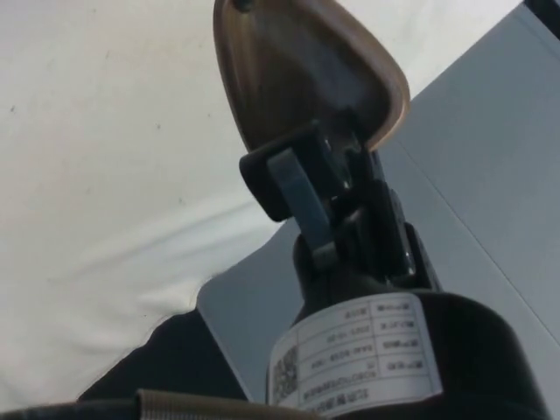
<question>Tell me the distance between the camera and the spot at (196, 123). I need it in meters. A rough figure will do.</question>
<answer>0.48</answer>
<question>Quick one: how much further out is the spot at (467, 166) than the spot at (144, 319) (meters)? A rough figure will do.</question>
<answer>0.41</answer>
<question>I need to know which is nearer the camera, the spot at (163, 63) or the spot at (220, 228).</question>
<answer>spot at (163, 63)</answer>
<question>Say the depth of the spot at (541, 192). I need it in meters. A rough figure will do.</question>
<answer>1.23</answer>
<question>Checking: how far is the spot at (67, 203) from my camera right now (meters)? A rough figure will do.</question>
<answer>0.48</answer>
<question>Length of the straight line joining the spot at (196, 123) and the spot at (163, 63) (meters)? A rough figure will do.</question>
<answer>0.09</answer>
